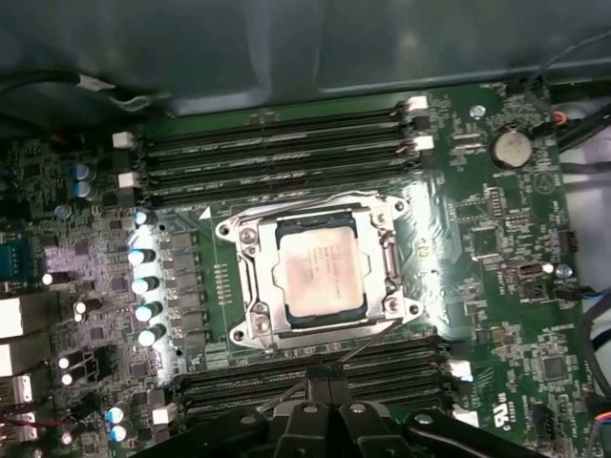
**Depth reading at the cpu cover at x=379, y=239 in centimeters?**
19.8

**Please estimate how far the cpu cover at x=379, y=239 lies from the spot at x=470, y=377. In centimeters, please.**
8.4

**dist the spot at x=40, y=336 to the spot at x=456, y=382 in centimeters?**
20.8

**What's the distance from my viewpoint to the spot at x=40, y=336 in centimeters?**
18.6

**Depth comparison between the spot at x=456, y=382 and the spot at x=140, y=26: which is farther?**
spot at x=456, y=382

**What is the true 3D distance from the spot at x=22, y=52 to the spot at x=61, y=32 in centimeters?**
1.9

